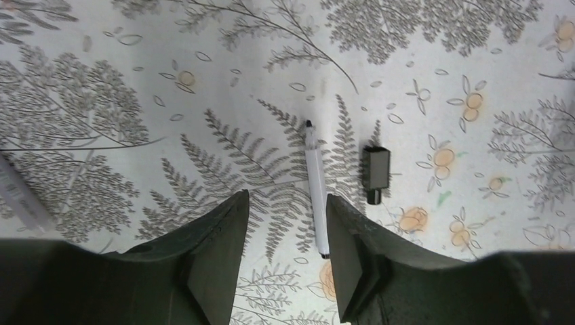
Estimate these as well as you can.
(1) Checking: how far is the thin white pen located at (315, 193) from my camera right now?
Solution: About 17.6 centimeters
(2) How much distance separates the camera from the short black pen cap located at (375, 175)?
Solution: About 17.2 centimeters
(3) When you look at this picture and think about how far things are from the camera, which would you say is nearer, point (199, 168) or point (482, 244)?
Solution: Point (199, 168)
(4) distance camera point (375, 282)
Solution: About 6.5 centimeters
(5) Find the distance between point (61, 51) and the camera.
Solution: About 14.2 centimeters
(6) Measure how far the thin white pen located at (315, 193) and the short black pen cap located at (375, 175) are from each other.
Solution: About 3.7 centimeters
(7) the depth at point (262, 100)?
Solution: About 15.8 centimeters
